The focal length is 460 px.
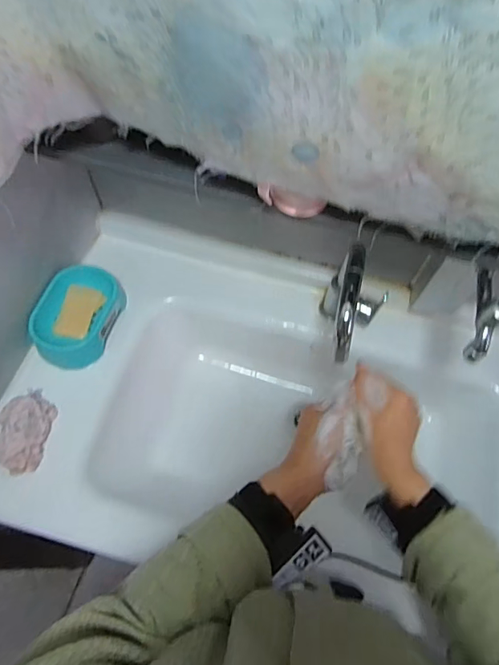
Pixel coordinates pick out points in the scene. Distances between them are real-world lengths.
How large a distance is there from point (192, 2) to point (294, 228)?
1.555ft

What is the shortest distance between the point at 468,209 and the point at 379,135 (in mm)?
108

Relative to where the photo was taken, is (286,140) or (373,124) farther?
(286,140)

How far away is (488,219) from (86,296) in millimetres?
605

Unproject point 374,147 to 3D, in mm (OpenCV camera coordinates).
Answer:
(108, -160, 376)

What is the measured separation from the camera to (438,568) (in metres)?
0.454

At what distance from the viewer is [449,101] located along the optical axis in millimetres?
324

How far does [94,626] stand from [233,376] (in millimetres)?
525

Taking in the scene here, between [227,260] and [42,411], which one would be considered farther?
[227,260]

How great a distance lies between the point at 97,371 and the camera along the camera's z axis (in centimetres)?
76.8

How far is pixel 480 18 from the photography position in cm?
27.4

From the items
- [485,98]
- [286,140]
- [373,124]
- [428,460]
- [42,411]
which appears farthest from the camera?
[428,460]

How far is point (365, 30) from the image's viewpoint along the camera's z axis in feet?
0.998

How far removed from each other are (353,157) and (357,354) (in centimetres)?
50.2

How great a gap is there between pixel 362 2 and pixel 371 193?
0.531ft

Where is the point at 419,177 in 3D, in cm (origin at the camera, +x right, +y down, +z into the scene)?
(15.2, -13.9, 39.0)

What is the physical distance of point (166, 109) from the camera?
0.427 meters

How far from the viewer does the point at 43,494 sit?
0.658 meters

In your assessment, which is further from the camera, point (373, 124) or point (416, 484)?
point (416, 484)

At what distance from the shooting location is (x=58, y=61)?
0.430 meters

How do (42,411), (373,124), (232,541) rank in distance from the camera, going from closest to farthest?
(373,124), (232,541), (42,411)

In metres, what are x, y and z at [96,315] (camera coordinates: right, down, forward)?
(-0.245, -0.032, 0.762)

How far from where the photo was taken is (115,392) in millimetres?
769
